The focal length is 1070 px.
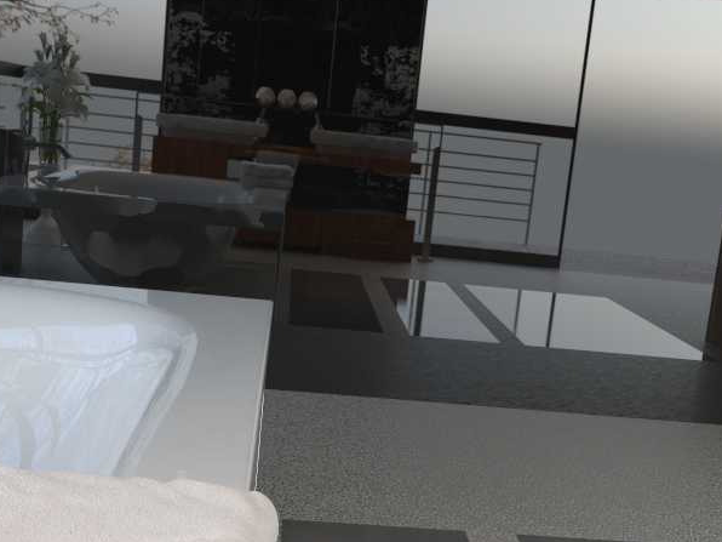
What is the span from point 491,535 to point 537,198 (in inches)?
57.6

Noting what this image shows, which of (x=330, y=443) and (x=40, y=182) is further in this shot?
(x=40, y=182)

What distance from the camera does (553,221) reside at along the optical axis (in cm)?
365

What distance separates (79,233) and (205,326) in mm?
1637

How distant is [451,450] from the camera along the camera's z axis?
124 inches

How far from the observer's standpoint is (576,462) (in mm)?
3155

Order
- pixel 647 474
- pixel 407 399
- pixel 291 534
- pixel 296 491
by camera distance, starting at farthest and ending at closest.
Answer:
pixel 407 399, pixel 647 474, pixel 296 491, pixel 291 534

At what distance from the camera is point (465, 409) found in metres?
3.66

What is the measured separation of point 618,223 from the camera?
367 centimetres

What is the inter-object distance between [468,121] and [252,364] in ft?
6.51

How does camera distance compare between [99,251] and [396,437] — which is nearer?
[396,437]

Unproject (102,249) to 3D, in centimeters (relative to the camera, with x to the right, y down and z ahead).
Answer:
(-85, -7, 358)

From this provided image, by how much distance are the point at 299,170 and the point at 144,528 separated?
291 centimetres

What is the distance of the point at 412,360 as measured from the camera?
3.69m

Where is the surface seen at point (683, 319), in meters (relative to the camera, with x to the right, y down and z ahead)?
(1.14, 0.17, 3.73)

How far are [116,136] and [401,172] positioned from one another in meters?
0.93

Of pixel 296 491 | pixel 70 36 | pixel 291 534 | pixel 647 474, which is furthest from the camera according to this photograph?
pixel 70 36

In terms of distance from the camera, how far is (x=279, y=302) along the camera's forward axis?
11.9 ft

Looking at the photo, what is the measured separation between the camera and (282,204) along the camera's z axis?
11.8ft

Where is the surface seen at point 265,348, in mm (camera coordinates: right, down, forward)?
(-170, 140, 1932)

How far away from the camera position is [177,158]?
3.55 metres

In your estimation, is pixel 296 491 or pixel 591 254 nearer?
pixel 296 491

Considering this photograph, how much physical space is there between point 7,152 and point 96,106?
319 millimetres
